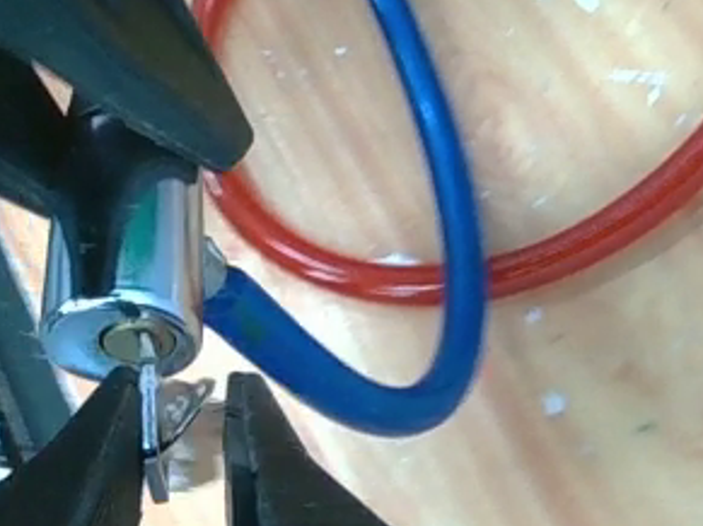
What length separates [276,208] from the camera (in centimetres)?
34.3

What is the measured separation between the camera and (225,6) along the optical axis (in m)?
0.362

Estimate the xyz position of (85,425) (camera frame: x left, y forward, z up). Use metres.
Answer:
(0.030, 0.115, -0.018)

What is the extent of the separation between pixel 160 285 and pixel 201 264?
1.2 centimetres

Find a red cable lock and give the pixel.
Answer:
(667, 172)

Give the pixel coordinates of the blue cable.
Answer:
[431, 100]

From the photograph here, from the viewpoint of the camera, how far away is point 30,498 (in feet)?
0.304

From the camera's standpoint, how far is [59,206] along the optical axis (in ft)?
0.525

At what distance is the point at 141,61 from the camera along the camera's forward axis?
0.476 ft

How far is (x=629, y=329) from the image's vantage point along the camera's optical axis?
0.308m

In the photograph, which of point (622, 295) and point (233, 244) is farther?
point (233, 244)

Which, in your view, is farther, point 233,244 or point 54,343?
point 233,244

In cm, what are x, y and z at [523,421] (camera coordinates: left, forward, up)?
(-4.9, 31.0, -4.6)

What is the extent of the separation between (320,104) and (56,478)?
0.260 meters

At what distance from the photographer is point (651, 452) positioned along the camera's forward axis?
30.0cm

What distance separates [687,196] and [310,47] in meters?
0.130

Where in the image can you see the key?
[150,413]

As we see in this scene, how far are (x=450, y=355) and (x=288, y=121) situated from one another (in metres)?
0.113

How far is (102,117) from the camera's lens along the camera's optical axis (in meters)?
0.163
